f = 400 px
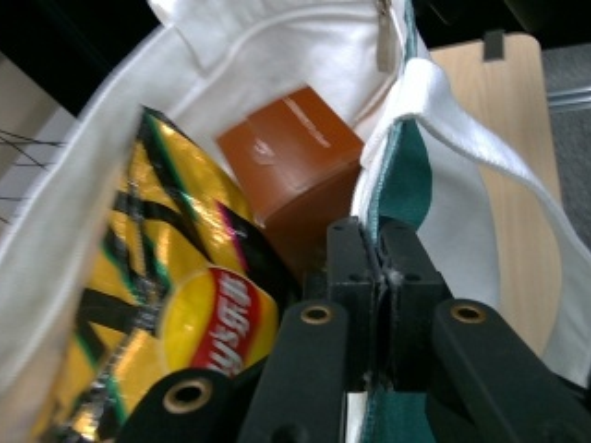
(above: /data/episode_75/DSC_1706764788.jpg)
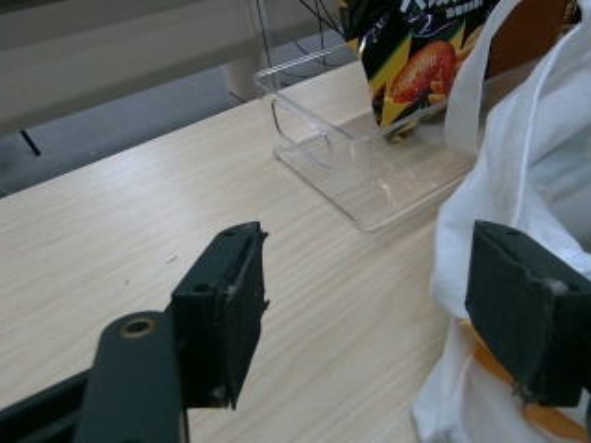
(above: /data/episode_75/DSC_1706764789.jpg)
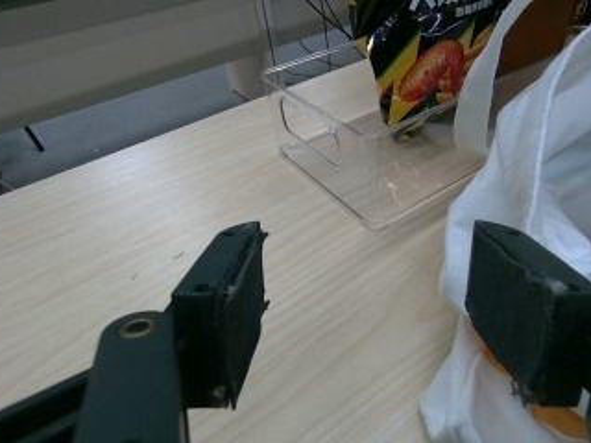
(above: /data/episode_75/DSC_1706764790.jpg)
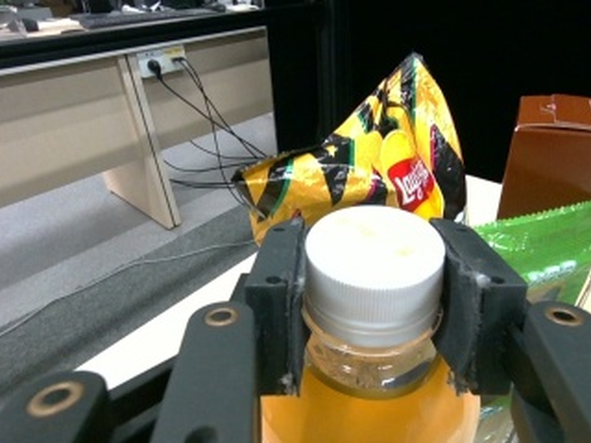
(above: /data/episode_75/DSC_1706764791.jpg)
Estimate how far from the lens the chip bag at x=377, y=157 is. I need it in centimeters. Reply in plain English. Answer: Its depth is about 19.6 centimeters.
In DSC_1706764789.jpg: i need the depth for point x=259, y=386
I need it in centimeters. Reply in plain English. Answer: Roughly 21.5 centimeters.
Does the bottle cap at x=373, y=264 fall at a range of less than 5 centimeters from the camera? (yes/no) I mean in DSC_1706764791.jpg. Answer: No
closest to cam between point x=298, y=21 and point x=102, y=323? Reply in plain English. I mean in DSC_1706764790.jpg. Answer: Point x=102, y=323 is closer.
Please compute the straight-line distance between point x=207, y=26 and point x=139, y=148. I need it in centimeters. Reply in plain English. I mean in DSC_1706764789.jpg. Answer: I get 118.3 centimeters.
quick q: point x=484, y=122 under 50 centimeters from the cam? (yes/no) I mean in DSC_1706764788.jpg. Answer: Yes
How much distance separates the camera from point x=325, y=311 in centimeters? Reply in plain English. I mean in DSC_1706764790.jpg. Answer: Roughly 24.2 centimeters.
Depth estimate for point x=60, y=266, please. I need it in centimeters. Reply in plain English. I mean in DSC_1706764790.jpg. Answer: Roughly 31.4 centimeters.
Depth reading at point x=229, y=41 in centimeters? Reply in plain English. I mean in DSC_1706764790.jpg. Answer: It's about 150.5 centimeters away.
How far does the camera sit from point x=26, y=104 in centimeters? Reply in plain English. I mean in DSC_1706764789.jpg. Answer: Roughly 129.5 centimeters.
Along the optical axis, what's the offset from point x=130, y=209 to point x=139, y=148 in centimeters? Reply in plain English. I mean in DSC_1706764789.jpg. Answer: Roughly 8.2 centimeters.
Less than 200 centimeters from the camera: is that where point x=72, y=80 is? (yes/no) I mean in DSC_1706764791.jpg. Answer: Yes
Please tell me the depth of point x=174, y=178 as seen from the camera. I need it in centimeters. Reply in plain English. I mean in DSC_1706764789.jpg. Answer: Depth: 38.7 centimeters.
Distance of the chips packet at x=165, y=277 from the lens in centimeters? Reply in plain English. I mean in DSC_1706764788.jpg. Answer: 18.3 centimeters, roughly.
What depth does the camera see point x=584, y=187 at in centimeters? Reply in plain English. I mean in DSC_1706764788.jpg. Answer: Estimated at 90.4 centimeters.
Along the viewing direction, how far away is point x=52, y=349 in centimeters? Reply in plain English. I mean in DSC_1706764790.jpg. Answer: That's 25.6 centimeters.
